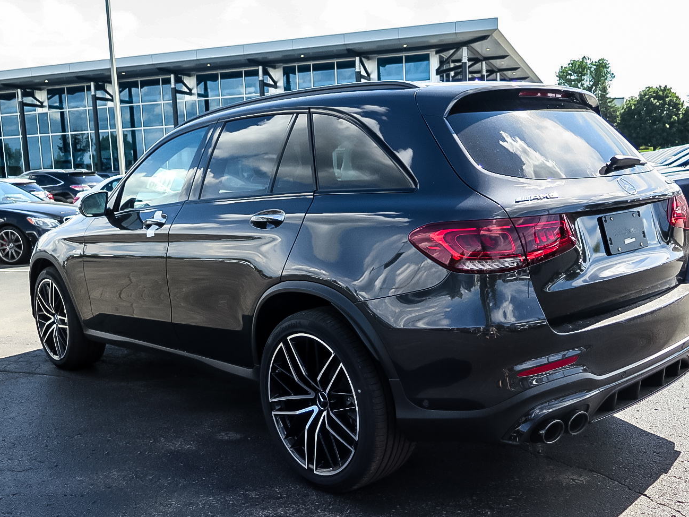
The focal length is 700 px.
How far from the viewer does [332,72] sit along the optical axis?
35592 mm

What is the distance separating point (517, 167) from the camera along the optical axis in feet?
9.14

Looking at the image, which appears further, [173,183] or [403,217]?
[173,183]

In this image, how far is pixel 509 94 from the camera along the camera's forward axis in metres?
3.11

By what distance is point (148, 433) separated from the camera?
3926 mm

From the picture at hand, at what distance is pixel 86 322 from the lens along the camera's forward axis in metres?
4.88

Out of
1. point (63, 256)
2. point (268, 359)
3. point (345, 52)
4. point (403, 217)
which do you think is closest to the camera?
point (403, 217)

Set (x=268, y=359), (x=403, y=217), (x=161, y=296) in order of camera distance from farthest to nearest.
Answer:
(x=161, y=296), (x=268, y=359), (x=403, y=217)

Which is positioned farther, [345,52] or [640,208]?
[345,52]

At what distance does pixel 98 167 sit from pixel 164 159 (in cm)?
3854

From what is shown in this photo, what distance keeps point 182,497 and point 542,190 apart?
2017mm

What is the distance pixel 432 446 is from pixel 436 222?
57.6 inches

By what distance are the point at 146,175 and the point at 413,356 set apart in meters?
2.48

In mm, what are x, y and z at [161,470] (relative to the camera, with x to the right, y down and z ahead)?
(-883, 1025, 3405)

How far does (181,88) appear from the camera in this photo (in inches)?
1505

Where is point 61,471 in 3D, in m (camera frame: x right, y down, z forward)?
(-1.38, 1.04, 3.45)

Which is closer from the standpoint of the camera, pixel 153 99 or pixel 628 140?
pixel 628 140

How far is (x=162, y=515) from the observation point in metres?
2.94

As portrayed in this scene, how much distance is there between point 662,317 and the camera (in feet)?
9.74

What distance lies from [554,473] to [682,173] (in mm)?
7402

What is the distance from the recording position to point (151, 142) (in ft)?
121

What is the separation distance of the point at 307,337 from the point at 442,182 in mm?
905

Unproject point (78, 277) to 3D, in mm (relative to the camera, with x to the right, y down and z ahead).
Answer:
(-1812, 129, 4844)
